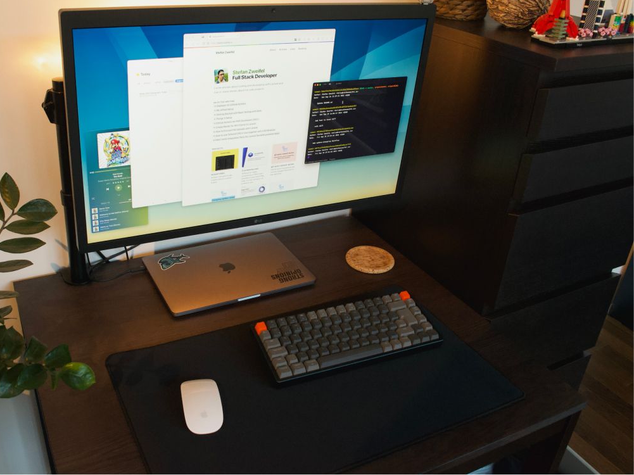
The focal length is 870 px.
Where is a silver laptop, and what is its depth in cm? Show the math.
Location: (225, 273)
Endpoints: (153, 280), (303, 264)
Span in pixels = √((303 − 153)² + (280 − 264)²) = 151 px
True span ≈ 29.6 cm
Distance = focal length × true span ÷ span in pixels = 870 × 29.6 ÷ 151 = 170.5 cm
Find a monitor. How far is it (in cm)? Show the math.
Location: (234, 113)
Endpoints: (69, 141), (420, 78)
Span in pixels = √((420 − 69)² + (141 − 78)²) = 357 px
True span ≈ 63.0 cm
Distance = focal length × true span ÷ span in pixels = 870 × 63.0 ÷ 357 = 153.5 cm
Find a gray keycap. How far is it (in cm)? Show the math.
Location: (350, 356)
Endpoints: (318, 363), (382, 348)
Span in pixels = √((382 − 318)² + (363 − 348)²) = 66 px
True span ≈ 11.1 cm
Distance = focal length × true span ÷ span in pixels = 870 × 11.1 ÷ 66 = 146.3 cm
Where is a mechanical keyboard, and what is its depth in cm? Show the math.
Location: (344, 333)
Endpoints: (261, 349), (427, 318)
Span in pixels = √((427 − 261)² + (349 − 318)²) = 169 px
True span ≈ 29.7 cm
Distance = focal length × true span ÷ span in pixels = 870 × 29.7 ÷ 169 = 152.9 cm
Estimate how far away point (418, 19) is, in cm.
158.0
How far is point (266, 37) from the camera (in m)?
1.480
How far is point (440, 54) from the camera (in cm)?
169.0
